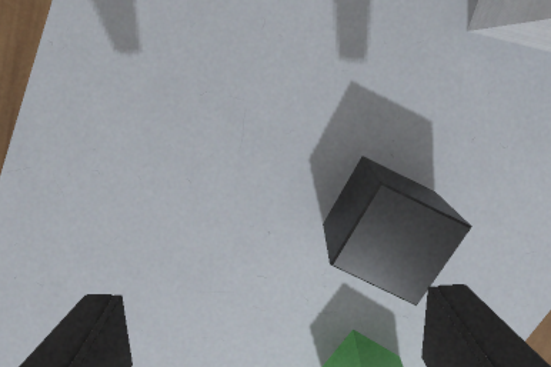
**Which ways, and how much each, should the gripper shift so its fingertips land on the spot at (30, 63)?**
Left by 4.2 inches, up by 2.4 inches and forward by 3.6 inches.

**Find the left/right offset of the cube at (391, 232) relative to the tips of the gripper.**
Right by 1.7 inches.

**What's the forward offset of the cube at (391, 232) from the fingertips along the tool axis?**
1.7 inches.

